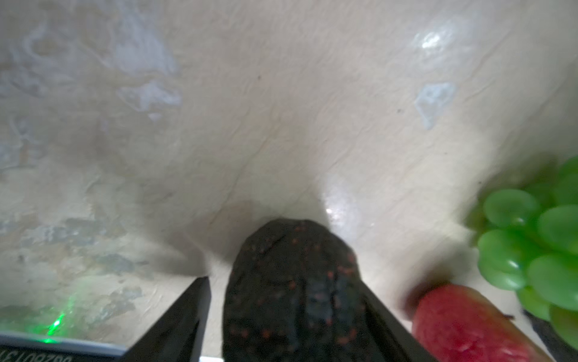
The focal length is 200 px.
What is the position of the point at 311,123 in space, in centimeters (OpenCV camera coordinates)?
(1.3, -1.9, 8.0)

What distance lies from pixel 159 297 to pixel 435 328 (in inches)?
5.73

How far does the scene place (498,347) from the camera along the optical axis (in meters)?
0.089

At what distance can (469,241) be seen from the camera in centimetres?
11.5

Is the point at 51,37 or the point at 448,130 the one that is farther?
the point at 448,130

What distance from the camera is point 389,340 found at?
6.0cm

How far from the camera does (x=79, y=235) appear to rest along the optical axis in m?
0.087

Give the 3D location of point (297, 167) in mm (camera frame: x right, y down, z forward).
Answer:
(8, -3, 87)

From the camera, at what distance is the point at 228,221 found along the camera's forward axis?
93 millimetres

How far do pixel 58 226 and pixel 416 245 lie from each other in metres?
0.171

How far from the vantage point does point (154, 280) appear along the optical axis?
0.330 ft

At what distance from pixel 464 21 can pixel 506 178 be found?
0.077m

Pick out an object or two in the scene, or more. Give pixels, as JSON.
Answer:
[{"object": "dark pebbled pear-shaped avocado", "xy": [293, 301]}]

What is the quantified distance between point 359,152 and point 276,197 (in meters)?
0.041

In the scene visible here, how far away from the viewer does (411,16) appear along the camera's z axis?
0.230ft

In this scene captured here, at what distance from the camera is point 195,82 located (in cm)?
7.0

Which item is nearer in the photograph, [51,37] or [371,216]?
[51,37]
